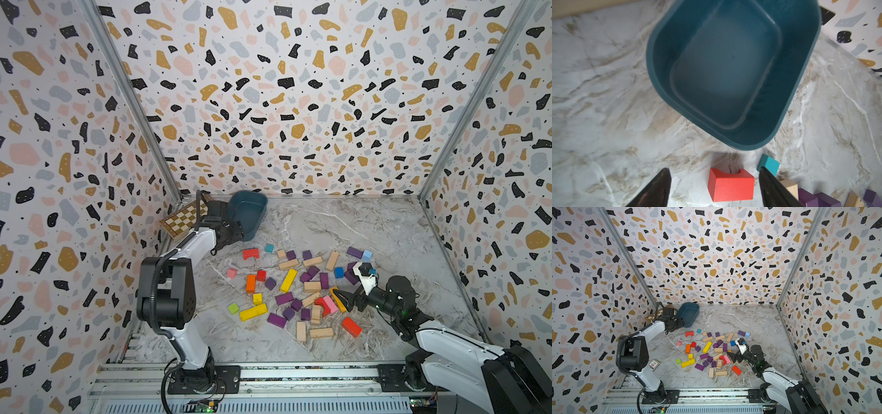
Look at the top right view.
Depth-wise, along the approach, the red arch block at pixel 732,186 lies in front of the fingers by 3 cm.
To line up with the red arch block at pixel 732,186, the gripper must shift right.
